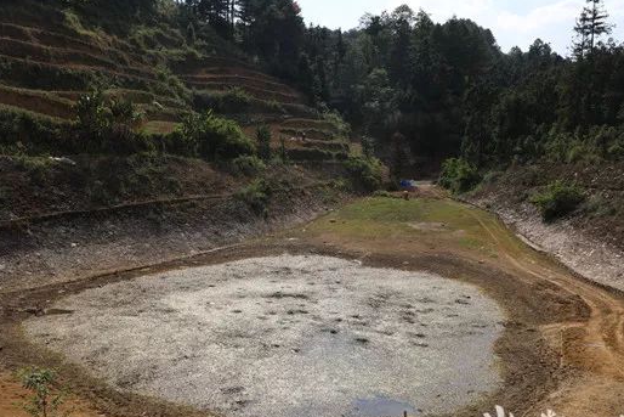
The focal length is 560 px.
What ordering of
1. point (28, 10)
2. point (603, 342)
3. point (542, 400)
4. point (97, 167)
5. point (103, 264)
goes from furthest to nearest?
point (28, 10) → point (97, 167) → point (103, 264) → point (603, 342) → point (542, 400)

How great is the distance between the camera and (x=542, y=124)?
5010 cm

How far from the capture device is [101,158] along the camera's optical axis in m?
33.2

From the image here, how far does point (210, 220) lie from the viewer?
3469 cm

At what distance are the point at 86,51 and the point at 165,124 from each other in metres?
11.5

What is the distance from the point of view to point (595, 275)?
25631mm

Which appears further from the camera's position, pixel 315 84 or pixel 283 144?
pixel 315 84

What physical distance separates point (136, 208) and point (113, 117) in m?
7.34

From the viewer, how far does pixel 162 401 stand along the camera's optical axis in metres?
14.3

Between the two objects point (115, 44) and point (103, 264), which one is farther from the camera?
point (115, 44)

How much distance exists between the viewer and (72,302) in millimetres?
21720

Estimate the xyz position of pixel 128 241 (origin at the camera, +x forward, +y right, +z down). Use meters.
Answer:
(29.17, -9.50, 1.70)

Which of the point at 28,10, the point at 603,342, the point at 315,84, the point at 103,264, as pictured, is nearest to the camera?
the point at 603,342

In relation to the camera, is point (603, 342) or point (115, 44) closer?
point (603, 342)

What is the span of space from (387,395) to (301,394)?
7.53 feet

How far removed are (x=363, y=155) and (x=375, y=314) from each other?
4309 centimetres

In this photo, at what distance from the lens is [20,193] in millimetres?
27268

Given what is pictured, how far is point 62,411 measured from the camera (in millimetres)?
13554

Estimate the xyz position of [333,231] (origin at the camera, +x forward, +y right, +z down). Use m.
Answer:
(37.37, 1.41, 1.54)

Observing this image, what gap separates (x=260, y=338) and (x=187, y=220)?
16.1 meters

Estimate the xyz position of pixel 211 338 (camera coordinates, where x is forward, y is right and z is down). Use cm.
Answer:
(1858, -331, 430)

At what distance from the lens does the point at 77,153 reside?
108 feet

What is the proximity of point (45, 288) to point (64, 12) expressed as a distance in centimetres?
3652
